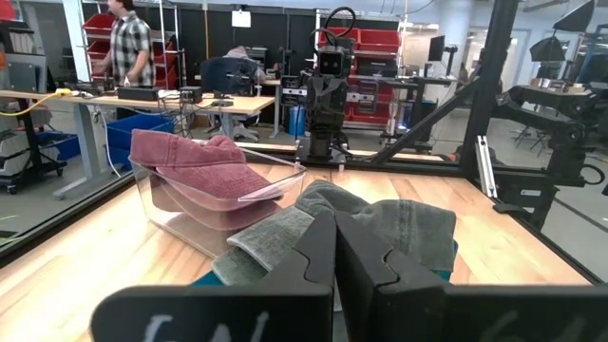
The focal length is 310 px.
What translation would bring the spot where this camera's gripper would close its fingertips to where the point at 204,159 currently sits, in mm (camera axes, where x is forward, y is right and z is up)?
(297, -145, 38)

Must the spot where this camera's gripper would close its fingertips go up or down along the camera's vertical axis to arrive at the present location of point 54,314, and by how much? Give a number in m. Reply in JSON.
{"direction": "down", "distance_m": 0.120}

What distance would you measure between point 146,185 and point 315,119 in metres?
0.41

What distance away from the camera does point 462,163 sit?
77.5cm

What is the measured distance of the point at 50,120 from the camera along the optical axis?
296.2cm

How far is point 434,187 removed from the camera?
2.307 feet

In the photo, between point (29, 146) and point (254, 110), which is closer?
point (254, 110)

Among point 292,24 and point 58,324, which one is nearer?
point 58,324

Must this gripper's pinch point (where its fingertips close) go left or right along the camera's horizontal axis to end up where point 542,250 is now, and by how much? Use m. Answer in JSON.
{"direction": "right", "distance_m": 0.356}

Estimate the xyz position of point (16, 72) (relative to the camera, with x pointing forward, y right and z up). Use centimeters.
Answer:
(248.1, -235.8, 82.3)

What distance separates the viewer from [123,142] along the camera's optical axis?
3.06 metres

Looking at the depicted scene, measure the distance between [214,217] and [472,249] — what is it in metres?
0.38

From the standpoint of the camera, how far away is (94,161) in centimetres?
292.7

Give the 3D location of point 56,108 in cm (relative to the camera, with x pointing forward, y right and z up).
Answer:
(289.1, -237.6, 61.8)

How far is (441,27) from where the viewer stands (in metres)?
4.54

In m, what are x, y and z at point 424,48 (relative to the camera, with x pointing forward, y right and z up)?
(4.638, 1.784, 1.894)

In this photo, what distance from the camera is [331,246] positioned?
0.253ft

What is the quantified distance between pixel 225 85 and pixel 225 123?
860 mm

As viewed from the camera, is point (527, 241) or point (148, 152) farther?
point (527, 241)

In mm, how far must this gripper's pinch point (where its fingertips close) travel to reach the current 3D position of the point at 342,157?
698

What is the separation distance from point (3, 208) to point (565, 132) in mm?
3397

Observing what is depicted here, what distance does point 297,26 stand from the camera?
4.71 m

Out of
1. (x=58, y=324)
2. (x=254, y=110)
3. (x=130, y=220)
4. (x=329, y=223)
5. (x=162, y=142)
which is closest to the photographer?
(x=329, y=223)

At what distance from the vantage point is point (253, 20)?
4.73m

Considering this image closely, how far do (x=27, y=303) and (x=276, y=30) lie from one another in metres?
5.02

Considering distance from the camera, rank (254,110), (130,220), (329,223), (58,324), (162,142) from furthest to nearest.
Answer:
(254,110) > (130,220) > (162,142) > (58,324) > (329,223)

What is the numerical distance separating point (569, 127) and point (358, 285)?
36.79 inches
